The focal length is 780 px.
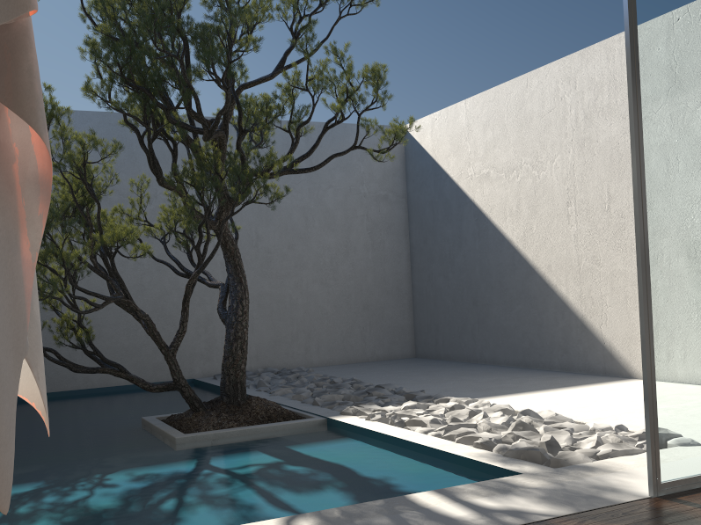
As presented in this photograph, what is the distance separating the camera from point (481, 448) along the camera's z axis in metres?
3.83

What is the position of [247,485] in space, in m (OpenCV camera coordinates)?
(-0.47, 1.02, 3.49)

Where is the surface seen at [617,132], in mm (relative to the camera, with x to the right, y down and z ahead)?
(2146, -1042, 6385)

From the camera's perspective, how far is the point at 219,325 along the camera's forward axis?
818 centimetres

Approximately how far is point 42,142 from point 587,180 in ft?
19.7

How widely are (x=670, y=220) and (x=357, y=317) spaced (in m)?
6.11

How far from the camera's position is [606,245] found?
21.4 ft

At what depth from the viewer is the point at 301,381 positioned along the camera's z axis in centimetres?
712

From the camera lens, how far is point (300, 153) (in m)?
8.73

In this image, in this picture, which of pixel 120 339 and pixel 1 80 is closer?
pixel 1 80

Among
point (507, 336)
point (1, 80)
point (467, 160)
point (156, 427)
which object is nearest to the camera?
point (1, 80)

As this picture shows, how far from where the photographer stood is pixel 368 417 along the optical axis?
15.9ft

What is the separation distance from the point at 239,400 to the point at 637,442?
99.7 inches

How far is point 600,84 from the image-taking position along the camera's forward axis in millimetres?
6545

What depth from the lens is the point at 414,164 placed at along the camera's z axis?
914cm

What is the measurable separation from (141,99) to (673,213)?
2.81 meters

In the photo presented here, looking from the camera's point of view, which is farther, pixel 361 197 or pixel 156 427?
pixel 361 197

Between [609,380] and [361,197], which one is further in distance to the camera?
[361,197]

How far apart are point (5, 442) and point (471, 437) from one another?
316 centimetres

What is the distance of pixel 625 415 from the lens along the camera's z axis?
15.1ft

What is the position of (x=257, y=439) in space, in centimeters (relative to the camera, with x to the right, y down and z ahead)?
(-56, 107, 465)

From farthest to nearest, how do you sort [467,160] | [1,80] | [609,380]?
[467,160]
[609,380]
[1,80]

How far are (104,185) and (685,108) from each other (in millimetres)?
3784
